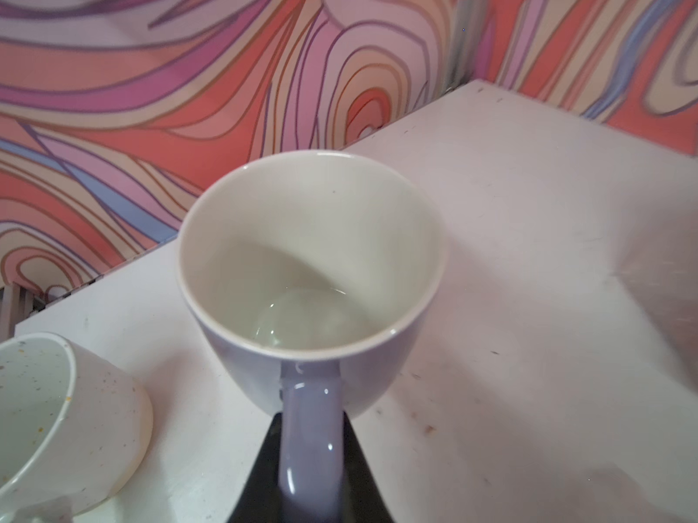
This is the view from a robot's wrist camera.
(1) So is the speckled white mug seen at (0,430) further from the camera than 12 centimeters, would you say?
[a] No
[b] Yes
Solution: b
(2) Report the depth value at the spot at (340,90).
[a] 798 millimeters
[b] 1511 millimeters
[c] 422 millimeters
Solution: c
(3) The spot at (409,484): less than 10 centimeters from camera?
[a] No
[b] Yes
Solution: a
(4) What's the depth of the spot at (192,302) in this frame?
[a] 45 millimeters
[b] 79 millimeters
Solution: b
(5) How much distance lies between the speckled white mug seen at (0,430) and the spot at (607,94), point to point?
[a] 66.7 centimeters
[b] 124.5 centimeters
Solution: a
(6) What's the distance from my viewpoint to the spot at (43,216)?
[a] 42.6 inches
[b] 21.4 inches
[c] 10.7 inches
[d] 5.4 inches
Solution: c
